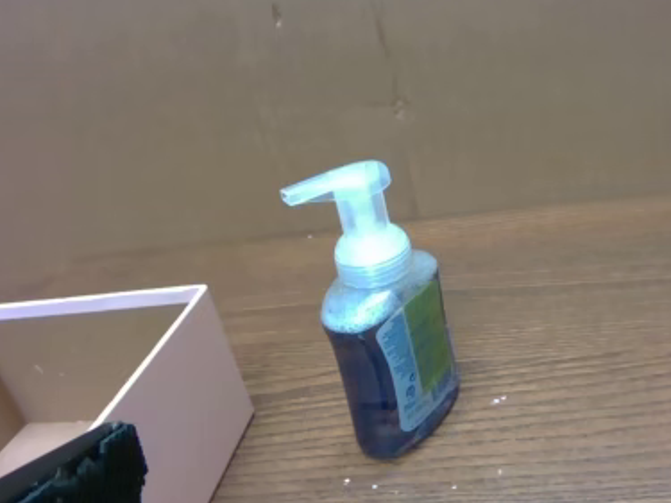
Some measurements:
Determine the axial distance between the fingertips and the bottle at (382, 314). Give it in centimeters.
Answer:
19.3
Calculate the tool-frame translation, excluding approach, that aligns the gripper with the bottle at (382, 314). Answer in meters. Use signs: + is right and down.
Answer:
-0.016, 0.091
